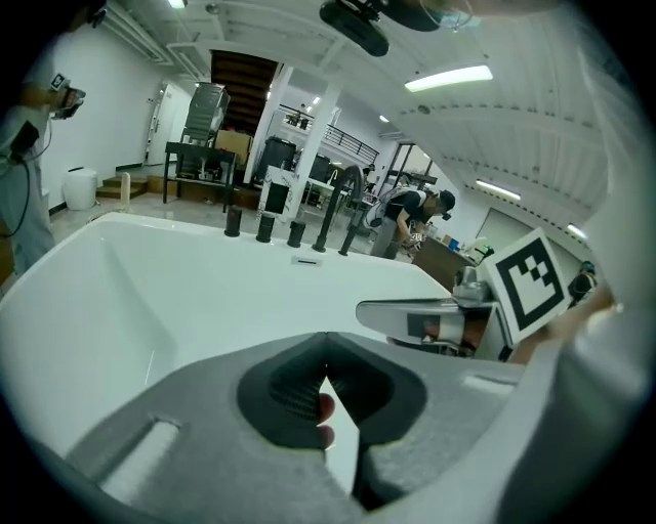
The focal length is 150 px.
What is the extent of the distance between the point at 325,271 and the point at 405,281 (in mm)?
503

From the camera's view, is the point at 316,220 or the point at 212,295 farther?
the point at 316,220

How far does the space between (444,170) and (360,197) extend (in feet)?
18.20

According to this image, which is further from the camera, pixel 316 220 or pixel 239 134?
pixel 316 220

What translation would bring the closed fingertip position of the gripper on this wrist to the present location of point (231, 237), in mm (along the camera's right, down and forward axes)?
(-295, -115, 307)

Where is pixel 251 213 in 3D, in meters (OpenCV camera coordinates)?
(-1.237, -0.740, 2.324)

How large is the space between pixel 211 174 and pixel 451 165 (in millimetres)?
5861

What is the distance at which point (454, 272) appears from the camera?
943 millimetres

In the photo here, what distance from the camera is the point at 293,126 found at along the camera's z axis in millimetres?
6372

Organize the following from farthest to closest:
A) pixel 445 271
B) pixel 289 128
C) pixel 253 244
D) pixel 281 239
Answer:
pixel 289 128 → pixel 445 271 → pixel 281 239 → pixel 253 244

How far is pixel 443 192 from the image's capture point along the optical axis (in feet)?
3.87

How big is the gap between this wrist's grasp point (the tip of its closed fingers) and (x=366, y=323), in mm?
62

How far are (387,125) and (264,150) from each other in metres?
8.96

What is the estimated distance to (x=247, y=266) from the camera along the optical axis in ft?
1.51

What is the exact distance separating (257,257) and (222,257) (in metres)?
0.11

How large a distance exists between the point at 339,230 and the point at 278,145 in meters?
2.07

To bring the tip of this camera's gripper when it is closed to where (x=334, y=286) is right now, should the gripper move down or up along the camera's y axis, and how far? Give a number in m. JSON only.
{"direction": "down", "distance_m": 0.059}

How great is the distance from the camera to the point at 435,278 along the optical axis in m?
1.08

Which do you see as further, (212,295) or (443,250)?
(443,250)

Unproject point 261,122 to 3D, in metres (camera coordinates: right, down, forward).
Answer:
(-1.136, -2.364, 2.041)

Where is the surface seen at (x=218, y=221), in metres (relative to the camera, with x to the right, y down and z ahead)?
(-1.390, -0.476, 1.719)

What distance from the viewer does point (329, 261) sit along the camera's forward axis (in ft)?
1.87

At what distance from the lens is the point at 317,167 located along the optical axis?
283.4 centimetres

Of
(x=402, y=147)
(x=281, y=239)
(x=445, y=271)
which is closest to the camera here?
(x=281, y=239)

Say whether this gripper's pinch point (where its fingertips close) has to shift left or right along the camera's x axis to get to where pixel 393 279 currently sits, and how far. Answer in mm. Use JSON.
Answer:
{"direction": "right", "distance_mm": 329}

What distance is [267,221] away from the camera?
442 millimetres

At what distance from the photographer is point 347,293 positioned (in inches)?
26.35
